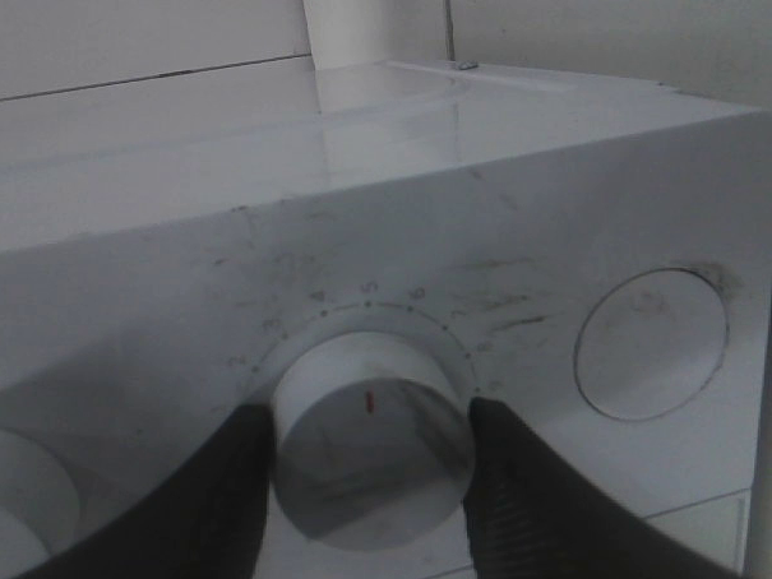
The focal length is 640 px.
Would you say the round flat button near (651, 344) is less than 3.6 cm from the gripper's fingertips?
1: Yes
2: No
2
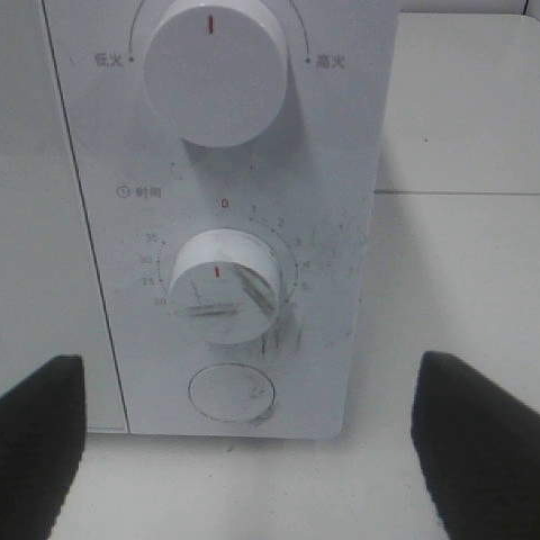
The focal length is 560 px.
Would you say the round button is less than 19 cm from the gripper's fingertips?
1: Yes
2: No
1
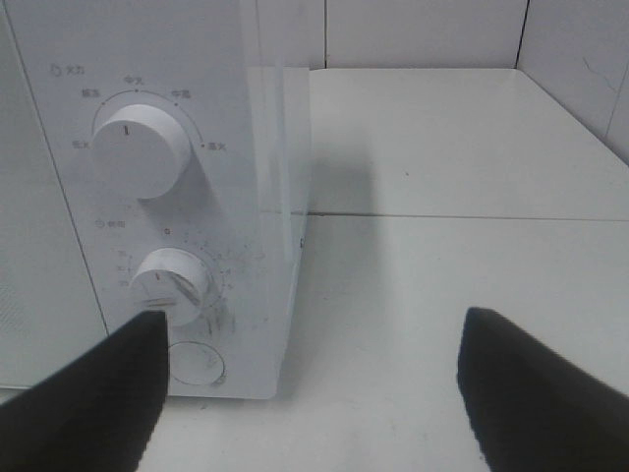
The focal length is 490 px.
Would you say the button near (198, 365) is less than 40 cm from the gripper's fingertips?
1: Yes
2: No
1
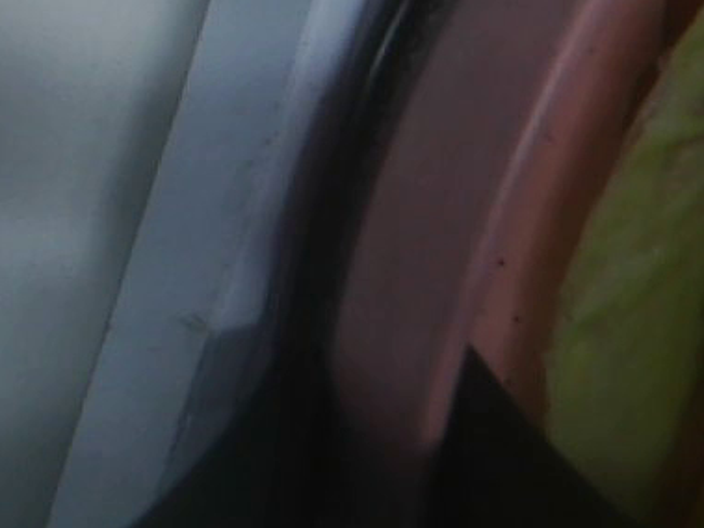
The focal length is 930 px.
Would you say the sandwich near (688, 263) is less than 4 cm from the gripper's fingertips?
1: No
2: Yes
1
